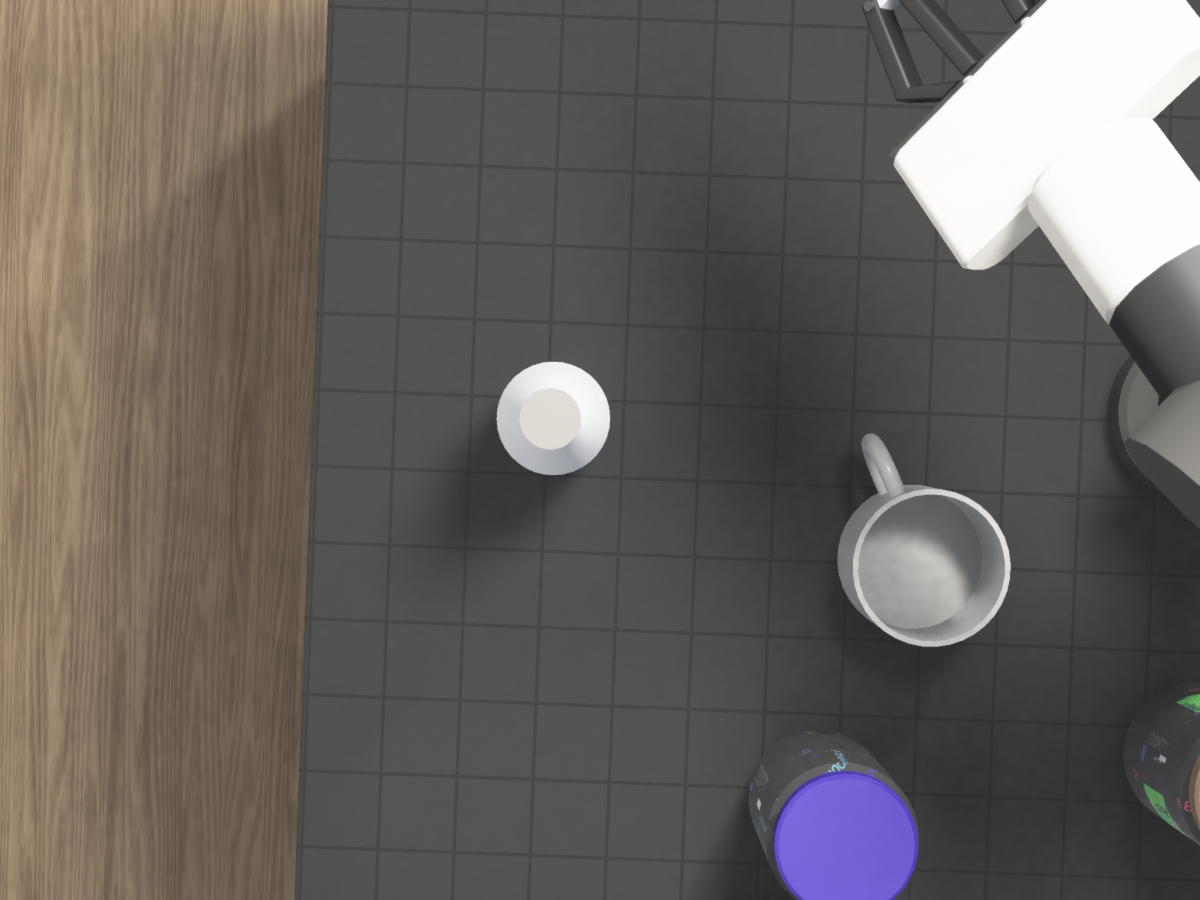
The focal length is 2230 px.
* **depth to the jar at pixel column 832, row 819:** 1.17 m
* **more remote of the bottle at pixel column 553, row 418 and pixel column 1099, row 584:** Pixel column 1099, row 584
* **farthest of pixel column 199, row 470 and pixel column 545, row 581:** Pixel column 199, row 470
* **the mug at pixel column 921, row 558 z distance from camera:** 1.32 m
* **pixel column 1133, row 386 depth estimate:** 1.29 m
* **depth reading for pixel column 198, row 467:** 2.18 m
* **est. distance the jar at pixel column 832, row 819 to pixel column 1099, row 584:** 0.26 m
